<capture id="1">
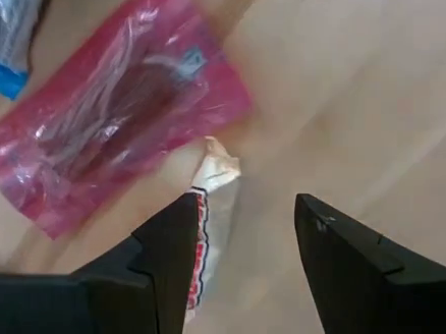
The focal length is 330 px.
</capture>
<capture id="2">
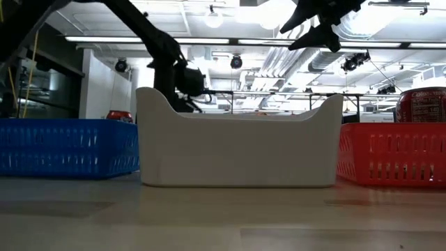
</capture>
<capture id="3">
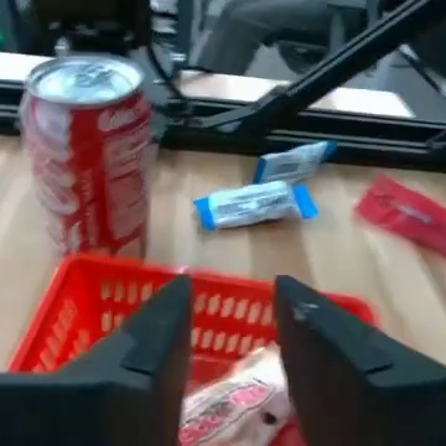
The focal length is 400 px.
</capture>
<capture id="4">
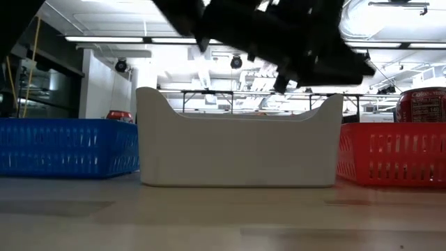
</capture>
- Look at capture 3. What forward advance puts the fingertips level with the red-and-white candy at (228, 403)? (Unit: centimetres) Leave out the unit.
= 4.6
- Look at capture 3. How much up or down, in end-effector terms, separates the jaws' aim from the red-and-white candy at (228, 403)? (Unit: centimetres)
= down 8.1
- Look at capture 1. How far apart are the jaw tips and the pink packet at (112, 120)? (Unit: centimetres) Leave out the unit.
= 6.2
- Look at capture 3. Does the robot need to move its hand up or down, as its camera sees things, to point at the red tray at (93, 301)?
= down
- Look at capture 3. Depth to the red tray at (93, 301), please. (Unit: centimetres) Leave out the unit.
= 20.6
